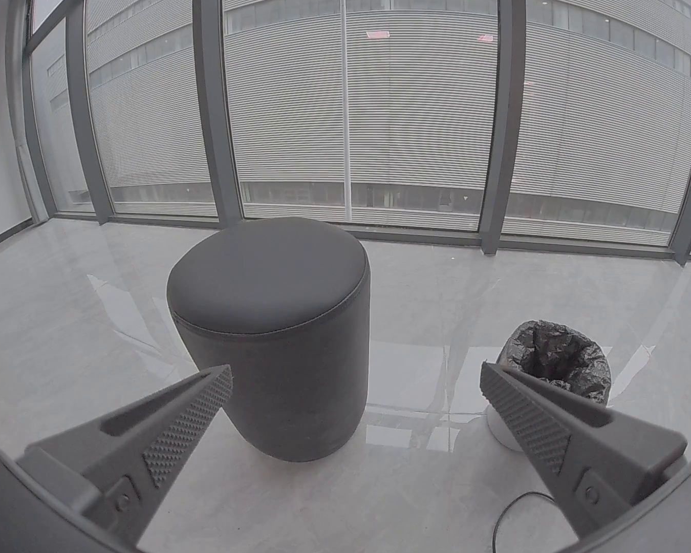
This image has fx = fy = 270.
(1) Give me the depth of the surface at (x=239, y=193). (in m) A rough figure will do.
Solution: I'd say 1.49 m.
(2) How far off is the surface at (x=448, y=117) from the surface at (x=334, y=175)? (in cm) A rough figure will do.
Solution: Looks like 63 cm.
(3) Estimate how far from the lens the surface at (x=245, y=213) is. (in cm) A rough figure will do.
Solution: Roughly 155 cm.
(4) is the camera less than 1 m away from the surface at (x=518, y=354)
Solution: Yes.
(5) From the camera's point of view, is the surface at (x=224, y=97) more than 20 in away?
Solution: Yes.
